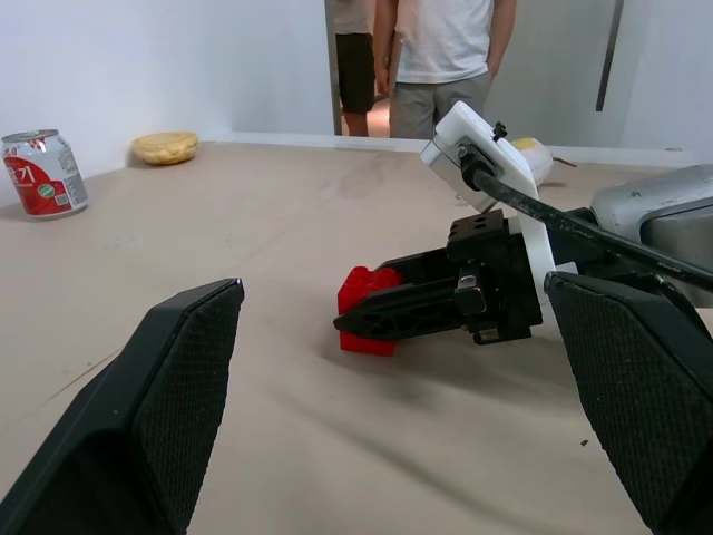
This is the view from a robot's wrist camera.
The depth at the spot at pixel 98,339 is 0.279 meters.
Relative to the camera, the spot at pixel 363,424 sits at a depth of 0.205 meters.
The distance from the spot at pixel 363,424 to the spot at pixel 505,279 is 0.094 meters.
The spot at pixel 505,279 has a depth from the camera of 0.198 meters.
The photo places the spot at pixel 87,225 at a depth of 0.476 meters.
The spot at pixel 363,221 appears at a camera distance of 0.431 meters.
